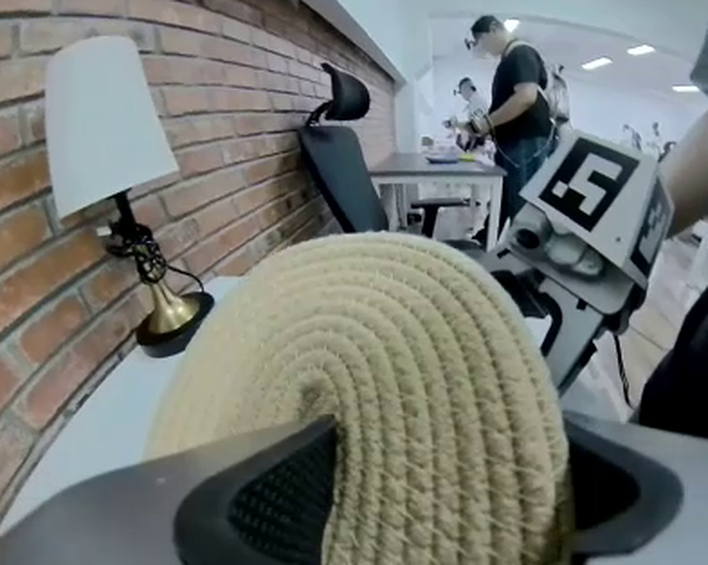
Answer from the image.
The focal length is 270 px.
How far off is the spot at (408, 486) from the spot at (584, 229) in centimeters? Use a full sentence.
Measured point to point, the spot at (584, 229) and the spot at (408, 486) are 15.7 centimetres apart.
How far off is the spot at (310, 166) from the spot at (346, 184) in centimeters? Use a full sentence.
Measured point to point, the spot at (346, 184) and the spot at (310, 166) are 18.6 centimetres apart.
How far off is the spot at (451, 394) from the spot at (361, 486) in centimeters? Use a full sentence.
Measured point to point, the spot at (361, 486) and the spot at (451, 394) are 5.2 centimetres apart.
How far back from the lens is the spot at (584, 229) in centimeters? Use a full sentence.
Along the camera's viewing axis, the spot at (584, 229) is 11.6 centimetres out.
Compute the depth of the spot at (408, 486) in camera coordinates. Give it in centimeters. Use a full sentence.
The spot at (408, 486) lies at roughly 8.4 centimetres from the camera.
How far is the spot at (451, 394) from me, looking through this camera in centimeters? Use a full sentence.
The spot at (451, 394) appears at a camera distance of 9.0 centimetres.
Compute the depth of the spot at (310, 166) in camera coordinates. Give it in centimeters. Use a full sentence.
The estimated depth of the spot at (310, 166) from the camera is 73.5 centimetres.
